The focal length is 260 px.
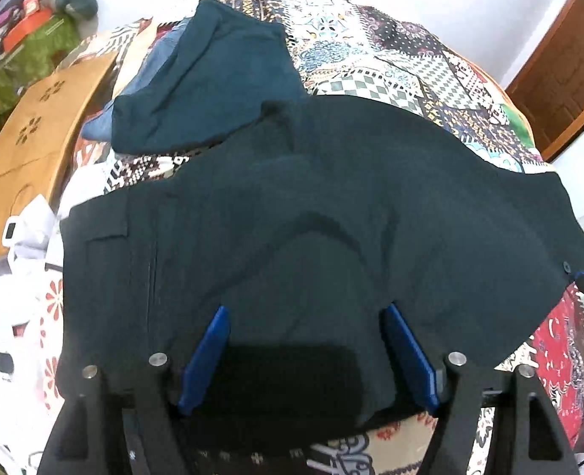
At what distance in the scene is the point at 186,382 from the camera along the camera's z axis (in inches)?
2.46

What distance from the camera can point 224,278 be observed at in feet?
0.448

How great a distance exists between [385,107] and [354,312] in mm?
190

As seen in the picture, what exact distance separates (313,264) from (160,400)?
93 millimetres

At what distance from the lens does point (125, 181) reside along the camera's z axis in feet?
0.772

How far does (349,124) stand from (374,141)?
2.5 cm

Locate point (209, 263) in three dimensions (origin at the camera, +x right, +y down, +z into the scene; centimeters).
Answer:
(-5.0, 1.5, 15.2)

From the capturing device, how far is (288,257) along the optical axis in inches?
5.22

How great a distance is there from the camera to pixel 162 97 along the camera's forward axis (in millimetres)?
267

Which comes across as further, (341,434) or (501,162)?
(501,162)

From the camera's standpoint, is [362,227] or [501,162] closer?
[362,227]

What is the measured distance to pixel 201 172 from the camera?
198mm

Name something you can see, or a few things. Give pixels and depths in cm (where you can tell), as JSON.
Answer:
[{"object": "bed", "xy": [412, 64]}, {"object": "dark pants", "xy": [327, 221], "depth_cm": 13.9}]

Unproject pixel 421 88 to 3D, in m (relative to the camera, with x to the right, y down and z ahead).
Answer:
(0.195, -0.232, 0.318)

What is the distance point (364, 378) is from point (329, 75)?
0.346 m

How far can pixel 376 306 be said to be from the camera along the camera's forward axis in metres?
0.113

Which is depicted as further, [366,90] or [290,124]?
[366,90]

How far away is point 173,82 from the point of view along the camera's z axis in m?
0.277
